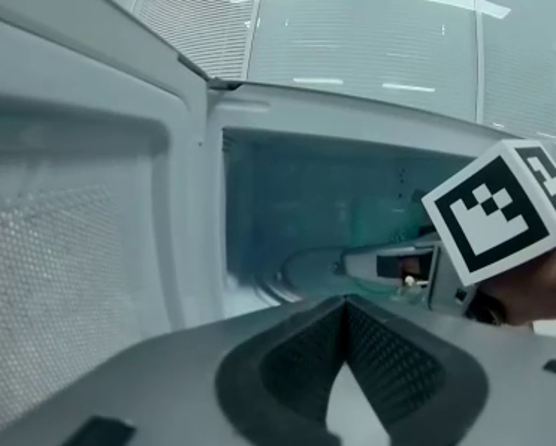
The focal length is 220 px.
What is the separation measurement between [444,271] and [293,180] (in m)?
0.33

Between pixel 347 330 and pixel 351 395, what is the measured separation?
13.0cm

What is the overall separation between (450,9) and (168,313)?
52.08 inches

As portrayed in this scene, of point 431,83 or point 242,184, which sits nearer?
point 242,184

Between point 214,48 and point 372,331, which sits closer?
point 372,331

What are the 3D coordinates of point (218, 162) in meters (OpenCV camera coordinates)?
(-0.044, -0.043, 0.164)

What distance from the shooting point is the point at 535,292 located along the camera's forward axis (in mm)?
80

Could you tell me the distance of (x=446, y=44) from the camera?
1.936 ft

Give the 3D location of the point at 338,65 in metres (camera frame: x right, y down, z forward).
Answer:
(0.226, -0.672, 0.793)

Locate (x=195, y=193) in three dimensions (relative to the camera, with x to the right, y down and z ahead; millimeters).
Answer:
(-53, -17, 146)

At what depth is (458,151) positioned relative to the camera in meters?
0.15

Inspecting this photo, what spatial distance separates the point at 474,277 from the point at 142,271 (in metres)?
0.18

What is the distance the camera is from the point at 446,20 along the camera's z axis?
1.816 ft

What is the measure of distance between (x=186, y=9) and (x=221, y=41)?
417mm

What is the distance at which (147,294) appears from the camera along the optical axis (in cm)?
12.1

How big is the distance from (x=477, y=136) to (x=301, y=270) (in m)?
0.28

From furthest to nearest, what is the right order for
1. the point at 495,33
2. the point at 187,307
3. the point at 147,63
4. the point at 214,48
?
1. the point at 214,48
2. the point at 495,33
3. the point at 187,307
4. the point at 147,63

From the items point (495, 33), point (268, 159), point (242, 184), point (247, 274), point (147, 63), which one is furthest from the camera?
point (495, 33)

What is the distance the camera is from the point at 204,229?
16.4 cm

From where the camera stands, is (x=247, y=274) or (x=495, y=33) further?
(x=495, y=33)

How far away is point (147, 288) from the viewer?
121 mm

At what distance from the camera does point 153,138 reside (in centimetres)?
10.4

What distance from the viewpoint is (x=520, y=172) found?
0.231 feet
